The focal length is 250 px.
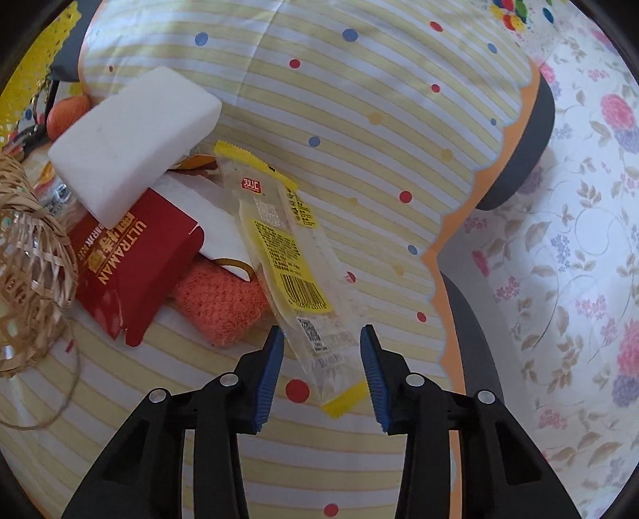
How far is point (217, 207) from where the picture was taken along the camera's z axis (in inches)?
6.11

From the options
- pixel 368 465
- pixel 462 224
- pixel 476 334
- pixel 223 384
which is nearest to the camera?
pixel 223 384

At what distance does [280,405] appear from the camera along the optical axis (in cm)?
12.5

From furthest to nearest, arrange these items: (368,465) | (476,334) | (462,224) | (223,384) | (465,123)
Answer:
(462,224)
(476,334)
(465,123)
(368,465)
(223,384)

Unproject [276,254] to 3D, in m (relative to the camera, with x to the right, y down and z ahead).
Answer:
(-0.029, -0.011, 0.156)

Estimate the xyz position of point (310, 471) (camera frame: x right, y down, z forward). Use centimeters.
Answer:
(-0.7, 11.2, 10.5)

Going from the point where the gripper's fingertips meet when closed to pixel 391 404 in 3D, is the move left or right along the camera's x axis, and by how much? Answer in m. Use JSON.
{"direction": "right", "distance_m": 0.020}

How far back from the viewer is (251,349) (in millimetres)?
138

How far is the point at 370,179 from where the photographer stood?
0.26m

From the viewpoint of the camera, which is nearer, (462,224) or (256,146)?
(256,146)

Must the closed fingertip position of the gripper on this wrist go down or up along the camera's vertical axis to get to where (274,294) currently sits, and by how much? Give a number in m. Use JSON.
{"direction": "up", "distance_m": 0.024}

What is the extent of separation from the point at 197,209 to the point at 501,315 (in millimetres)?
568

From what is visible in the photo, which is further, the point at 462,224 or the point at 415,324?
the point at 462,224

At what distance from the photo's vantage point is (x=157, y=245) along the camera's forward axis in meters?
0.11

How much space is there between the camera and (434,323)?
0.23 m

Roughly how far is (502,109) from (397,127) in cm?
14.0

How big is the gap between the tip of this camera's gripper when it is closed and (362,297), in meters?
0.09

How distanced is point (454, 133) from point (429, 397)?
0.26 metres

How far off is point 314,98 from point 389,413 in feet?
0.80

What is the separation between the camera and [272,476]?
95mm

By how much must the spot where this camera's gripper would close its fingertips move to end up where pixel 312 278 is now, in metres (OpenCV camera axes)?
(-0.008, -0.032, 0.041)

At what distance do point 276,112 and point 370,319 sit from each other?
0.685ft

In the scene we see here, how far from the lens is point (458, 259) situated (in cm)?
56.0

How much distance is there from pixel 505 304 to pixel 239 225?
537mm

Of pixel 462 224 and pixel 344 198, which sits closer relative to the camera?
pixel 344 198

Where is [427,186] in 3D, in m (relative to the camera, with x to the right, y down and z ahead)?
(0.122, -0.099, 0.253)

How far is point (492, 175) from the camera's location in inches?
9.00
